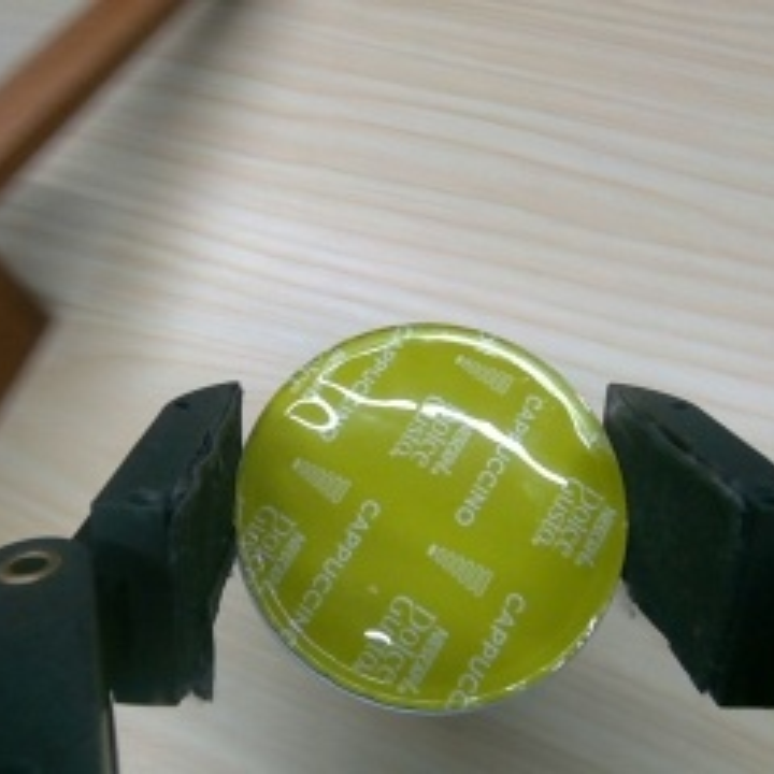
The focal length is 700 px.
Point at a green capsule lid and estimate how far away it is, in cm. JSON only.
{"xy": [433, 507], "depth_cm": 8.5}
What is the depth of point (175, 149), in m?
0.21
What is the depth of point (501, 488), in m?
0.09
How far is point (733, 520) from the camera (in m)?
0.07
